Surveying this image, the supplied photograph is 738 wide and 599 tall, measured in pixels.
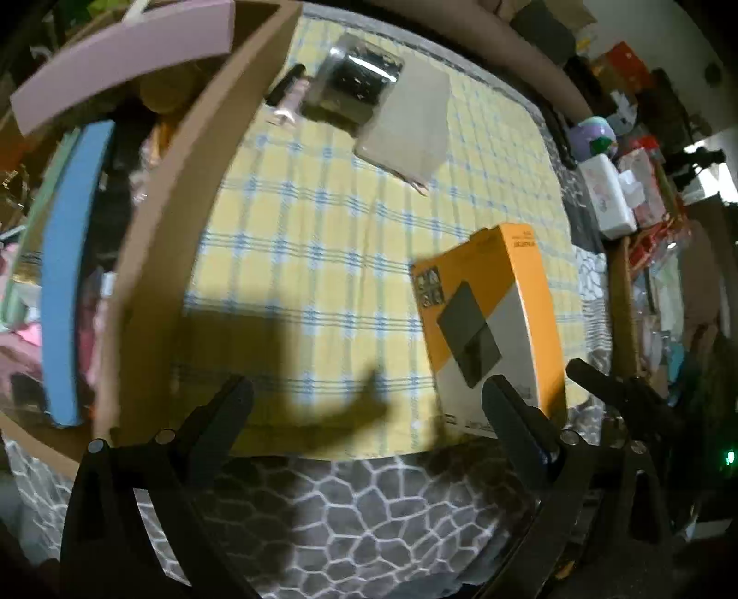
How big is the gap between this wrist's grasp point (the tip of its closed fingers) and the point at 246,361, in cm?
10.2

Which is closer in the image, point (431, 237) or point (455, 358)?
point (455, 358)

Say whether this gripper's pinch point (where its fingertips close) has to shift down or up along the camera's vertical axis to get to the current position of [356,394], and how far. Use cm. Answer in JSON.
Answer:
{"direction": "down", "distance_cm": 3.9}

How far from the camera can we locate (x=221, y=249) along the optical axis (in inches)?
7.54

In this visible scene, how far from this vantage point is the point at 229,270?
19.2 cm

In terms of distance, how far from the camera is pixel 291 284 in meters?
0.208

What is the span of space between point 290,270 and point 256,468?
0.502 ft

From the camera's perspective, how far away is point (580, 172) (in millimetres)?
449

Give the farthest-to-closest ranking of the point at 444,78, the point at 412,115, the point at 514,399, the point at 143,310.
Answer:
the point at 444,78, the point at 412,115, the point at 143,310, the point at 514,399

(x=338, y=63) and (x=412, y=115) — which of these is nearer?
(x=338, y=63)

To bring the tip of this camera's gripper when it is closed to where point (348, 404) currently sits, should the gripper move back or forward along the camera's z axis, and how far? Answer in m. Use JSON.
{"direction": "forward", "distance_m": 0.078}

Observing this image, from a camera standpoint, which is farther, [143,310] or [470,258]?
[470,258]

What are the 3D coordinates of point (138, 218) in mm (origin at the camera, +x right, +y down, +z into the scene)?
(-102, -36, 95)

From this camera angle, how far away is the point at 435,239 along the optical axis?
26.7cm

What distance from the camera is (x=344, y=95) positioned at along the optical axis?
20.2cm

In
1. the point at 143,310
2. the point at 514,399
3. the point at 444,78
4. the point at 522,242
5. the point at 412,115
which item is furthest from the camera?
the point at 444,78

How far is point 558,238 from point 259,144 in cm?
42.0

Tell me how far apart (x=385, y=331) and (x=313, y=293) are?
2.56 inches

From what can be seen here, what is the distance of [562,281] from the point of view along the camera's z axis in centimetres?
34.7

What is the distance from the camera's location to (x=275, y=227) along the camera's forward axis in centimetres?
21.0

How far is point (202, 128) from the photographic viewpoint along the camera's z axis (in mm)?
114

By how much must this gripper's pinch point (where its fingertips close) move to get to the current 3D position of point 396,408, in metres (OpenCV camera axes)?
(0.025, 0.056, 0.092)

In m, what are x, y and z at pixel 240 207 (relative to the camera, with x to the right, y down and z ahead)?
(-0.099, -0.071, 0.201)

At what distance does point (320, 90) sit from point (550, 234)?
1.186ft

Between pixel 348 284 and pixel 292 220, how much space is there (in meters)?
0.068

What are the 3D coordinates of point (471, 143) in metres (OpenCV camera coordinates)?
(0.140, -0.206, 0.324)

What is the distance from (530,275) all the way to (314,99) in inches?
8.84
